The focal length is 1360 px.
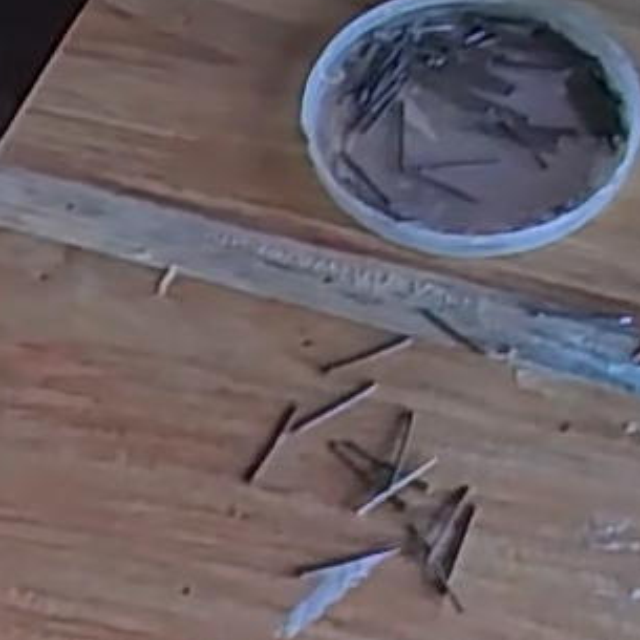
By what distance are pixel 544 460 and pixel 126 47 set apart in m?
0.240

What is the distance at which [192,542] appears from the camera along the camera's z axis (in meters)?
0.425

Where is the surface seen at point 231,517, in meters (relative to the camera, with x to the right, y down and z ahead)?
(-0.027, 0.061, 0.428)

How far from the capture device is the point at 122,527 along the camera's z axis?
42.8 centimetres

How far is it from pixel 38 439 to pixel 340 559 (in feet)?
0.356

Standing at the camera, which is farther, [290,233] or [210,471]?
[290,233]

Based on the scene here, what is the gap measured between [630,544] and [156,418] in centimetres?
15.6

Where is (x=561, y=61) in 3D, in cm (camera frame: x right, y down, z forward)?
(9.3, -9.9, 51.8)

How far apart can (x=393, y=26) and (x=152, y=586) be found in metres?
0.238

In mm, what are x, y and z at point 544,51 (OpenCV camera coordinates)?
(87, -105, 524)

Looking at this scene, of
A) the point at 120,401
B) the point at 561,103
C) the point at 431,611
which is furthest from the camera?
the point at 561,103

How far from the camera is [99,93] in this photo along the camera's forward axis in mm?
530

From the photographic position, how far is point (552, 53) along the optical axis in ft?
1.713

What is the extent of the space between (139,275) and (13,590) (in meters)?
0.121

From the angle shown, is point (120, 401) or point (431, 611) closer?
point (431, 611)

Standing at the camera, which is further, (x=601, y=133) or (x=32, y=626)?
(x=601, y=133)

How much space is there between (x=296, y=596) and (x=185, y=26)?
0.246m

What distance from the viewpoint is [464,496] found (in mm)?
425

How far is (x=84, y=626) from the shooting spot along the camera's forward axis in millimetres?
412

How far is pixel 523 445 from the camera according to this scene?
43.4 cm

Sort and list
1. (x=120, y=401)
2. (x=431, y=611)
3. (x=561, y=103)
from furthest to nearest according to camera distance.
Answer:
(x=561, y=103)
(x=120, y=401)
(x=431, y=611)

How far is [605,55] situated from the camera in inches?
20.14

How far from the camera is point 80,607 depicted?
415 millimetres
